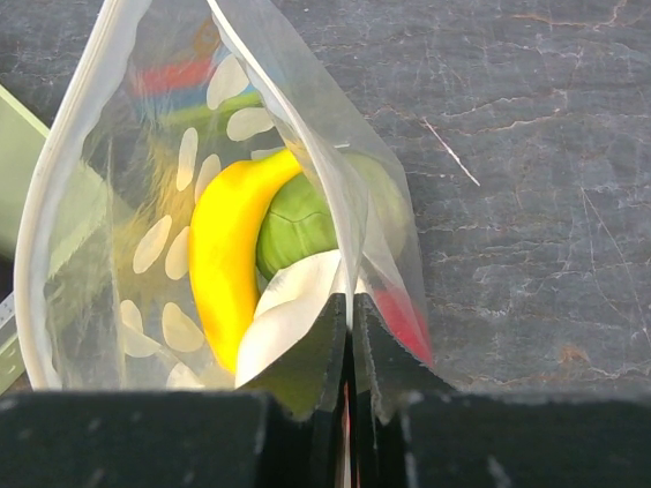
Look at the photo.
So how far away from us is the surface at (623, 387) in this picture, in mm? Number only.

317

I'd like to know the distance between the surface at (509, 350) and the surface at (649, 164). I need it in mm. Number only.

174

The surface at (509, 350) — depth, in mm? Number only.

332

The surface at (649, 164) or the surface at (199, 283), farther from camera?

surface at (649, 164)

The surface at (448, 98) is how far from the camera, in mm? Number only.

382

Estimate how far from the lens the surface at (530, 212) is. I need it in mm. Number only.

353

